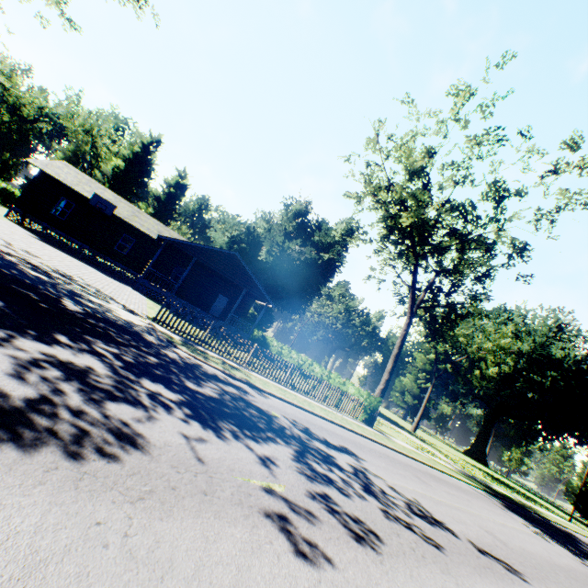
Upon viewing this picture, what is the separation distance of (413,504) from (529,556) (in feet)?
16.6

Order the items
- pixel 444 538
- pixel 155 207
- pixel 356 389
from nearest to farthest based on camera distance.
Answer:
pixel 444 538 < pixel 356 389 < pixel 155 207

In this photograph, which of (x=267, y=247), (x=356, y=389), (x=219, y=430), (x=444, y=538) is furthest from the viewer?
(x=267, y=247)

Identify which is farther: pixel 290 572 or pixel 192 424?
pixel 192 424

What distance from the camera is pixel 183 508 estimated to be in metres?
3.10

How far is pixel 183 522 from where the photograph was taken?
2.92 meters

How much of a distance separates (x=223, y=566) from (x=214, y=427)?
9.74ft

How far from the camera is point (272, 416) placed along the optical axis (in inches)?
338

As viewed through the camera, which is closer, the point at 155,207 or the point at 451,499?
the point at 451,499

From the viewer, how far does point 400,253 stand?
27500mm

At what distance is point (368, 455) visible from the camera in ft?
34.9

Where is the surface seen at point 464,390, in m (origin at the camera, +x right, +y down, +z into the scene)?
(39.17, 22.27, 67.56)

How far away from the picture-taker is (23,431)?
9.59 ft

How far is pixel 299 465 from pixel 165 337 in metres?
6.96

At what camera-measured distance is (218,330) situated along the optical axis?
14.0 meters

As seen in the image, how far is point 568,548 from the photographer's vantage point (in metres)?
15.1

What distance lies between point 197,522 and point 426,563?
4202 millimetres

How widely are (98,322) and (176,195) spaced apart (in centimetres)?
6119

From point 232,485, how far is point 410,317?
21.2 metres

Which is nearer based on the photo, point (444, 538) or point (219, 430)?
point (219, 430)

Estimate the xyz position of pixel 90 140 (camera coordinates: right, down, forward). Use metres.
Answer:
(-48.76, -36.87, 70.44)

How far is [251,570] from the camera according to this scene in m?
2.81

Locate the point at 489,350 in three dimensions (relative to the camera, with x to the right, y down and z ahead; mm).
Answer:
(28658, 8294, 43156)
